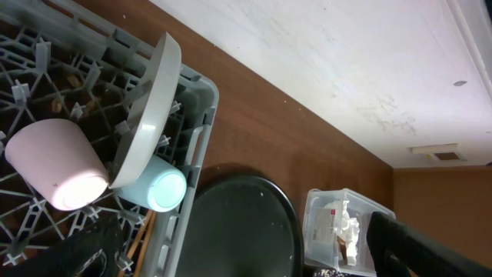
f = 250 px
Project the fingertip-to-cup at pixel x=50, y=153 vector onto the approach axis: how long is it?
Still 14.8 centimetres.
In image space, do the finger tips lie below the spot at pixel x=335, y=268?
No.
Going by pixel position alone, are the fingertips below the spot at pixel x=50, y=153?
Yes.
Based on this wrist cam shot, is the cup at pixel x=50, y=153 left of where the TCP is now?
yes
